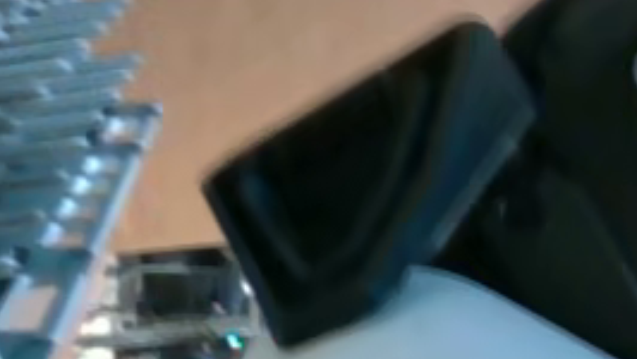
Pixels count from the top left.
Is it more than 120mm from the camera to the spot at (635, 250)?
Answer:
yes
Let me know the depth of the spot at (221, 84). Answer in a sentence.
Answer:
In camera coordinates, the spot at (221, 84) has a depth of 84.8cm.
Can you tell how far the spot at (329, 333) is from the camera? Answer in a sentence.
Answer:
From the viewpoint of this photo, the spot at (329, 333) is 13.0cm away.
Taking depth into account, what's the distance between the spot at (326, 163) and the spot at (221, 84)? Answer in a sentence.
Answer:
The direct distance between the spot at (326, 163) and the spot at (221, 84) works out to 71.8cm.
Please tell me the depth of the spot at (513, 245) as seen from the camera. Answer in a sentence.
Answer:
From where the picture was taken, the spot at (513, 245) is about 17.1cm away.
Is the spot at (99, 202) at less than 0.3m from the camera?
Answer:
no
